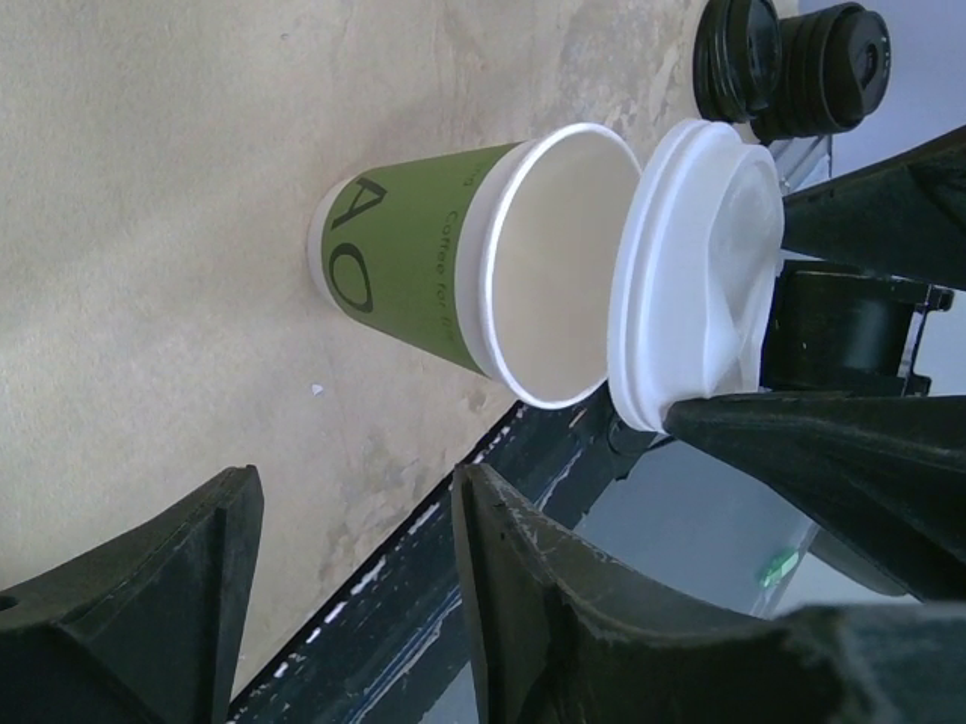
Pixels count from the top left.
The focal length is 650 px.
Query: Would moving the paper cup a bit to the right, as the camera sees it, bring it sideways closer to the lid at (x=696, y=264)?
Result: yes
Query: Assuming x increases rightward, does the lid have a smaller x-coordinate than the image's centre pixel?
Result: no
